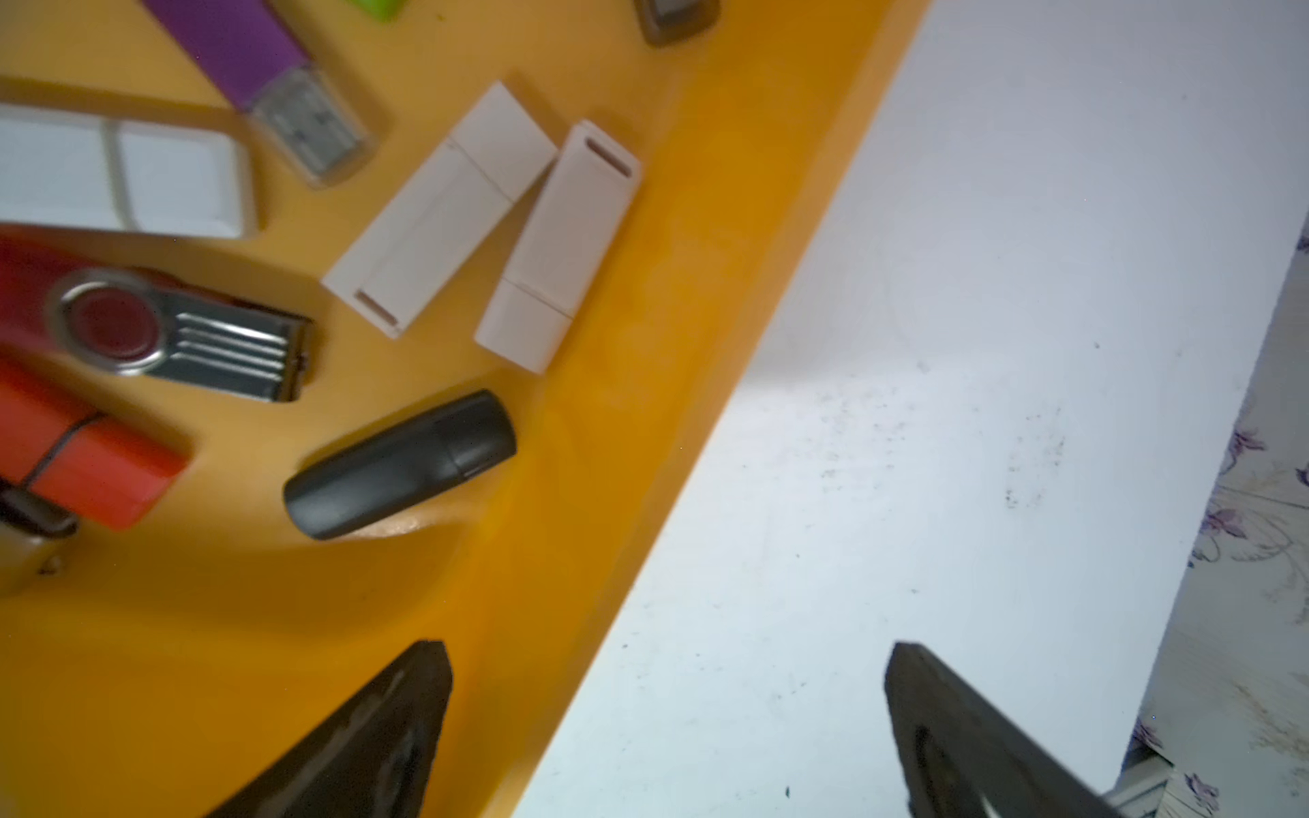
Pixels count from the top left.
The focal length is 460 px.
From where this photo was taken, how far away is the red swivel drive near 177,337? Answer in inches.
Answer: It's about 3.6 in away.
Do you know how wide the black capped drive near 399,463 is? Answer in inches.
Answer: My estimate is 0.7 in.
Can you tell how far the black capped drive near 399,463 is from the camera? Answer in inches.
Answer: Maybe 4.4 in.
